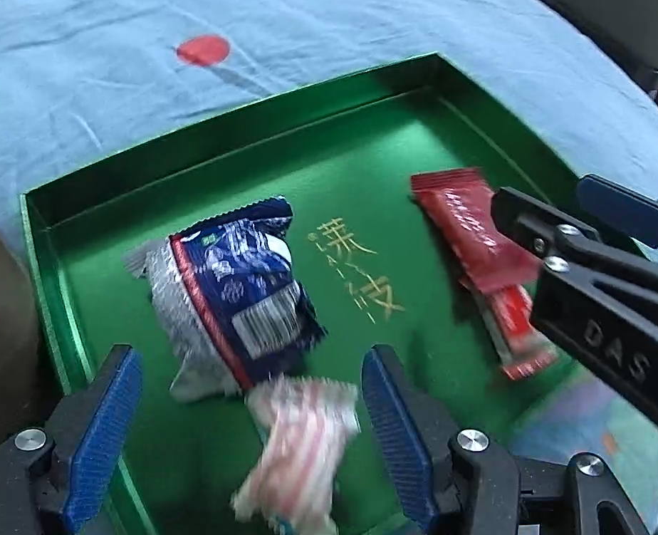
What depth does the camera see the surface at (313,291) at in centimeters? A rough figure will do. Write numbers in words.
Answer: twenty-one centimetres
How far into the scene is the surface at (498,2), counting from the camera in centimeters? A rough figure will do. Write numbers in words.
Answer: forty-three centimetres
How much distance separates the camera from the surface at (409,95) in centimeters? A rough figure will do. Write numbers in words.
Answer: thirty-one centimetres
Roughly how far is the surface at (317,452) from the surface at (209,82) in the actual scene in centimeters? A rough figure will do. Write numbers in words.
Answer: twenty-five centimetres
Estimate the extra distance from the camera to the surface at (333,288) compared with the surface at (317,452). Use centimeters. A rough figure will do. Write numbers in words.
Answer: six centimetres
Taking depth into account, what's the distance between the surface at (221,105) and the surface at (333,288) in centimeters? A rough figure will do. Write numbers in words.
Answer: fifteen centimetres
